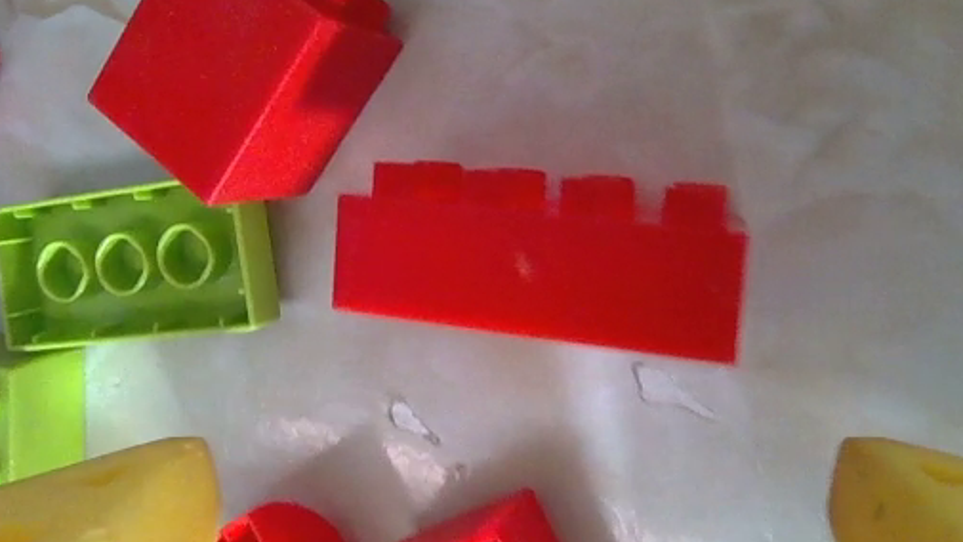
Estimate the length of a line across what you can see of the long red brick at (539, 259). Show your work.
True span ≈ 6.3 cm
Opposite edges: (337, 243), (743, 276)
Span in pixels = √((743 - 337)² + (276 - 243)²) = 407 px
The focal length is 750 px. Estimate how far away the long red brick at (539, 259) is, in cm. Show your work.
Depth = focal length · true span / span in pixels = 750 · 6.3 / 407 = 11.6 cm
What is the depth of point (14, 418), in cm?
15.8
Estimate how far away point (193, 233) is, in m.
0.153
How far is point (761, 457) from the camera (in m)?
0.135
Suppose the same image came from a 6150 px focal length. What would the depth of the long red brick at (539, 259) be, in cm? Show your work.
Depth = focal length · true span / span in pixels = 6150 · 6.3 / 407 = 95.2 cm
